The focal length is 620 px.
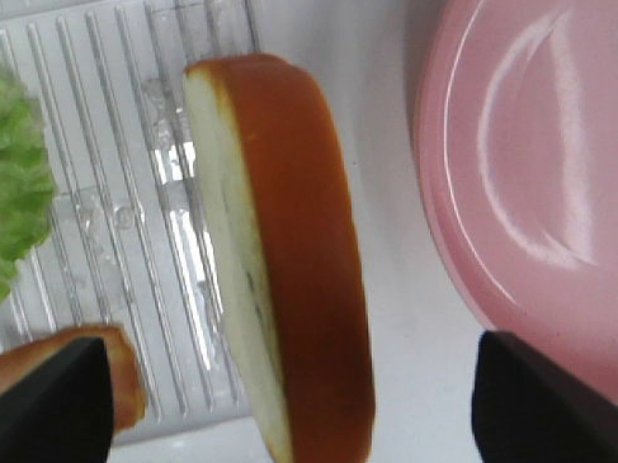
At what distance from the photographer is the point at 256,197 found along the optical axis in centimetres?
11.0

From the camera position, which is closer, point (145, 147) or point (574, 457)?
point (574, 457)

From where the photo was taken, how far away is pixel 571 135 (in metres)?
0.24

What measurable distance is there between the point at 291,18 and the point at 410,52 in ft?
0.15

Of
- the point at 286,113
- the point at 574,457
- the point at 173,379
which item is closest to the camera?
the point at 574,457

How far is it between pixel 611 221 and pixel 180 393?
7.32 inches

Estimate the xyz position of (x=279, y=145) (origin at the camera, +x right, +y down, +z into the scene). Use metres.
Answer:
(-0.005, -0.016, 0.114)

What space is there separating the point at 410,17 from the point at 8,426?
7.97 inches

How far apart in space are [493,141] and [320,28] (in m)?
0.08

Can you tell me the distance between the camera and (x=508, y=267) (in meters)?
0.25

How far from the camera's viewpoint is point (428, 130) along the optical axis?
224 millimetres

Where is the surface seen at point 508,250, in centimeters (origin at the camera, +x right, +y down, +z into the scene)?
(7.8, 0.7, 24.9)

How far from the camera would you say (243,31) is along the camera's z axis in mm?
233

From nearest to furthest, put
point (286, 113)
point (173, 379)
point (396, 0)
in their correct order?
1. point (286, 113)
2. point (396, 0)
3. point (173, 379)

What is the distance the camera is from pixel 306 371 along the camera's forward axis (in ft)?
0.38

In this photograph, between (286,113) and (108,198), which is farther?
(108,198)

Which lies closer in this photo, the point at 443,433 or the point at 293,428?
the point at 293,428

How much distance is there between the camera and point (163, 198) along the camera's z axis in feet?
0.80

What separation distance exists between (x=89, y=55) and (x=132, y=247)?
7.5cm

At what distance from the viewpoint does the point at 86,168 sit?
0.786ft

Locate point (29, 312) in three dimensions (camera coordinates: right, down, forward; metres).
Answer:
(-0.111, 0.032, 0.249)

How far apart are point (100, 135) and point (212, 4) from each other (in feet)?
0.21

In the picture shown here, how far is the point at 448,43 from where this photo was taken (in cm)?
22.2
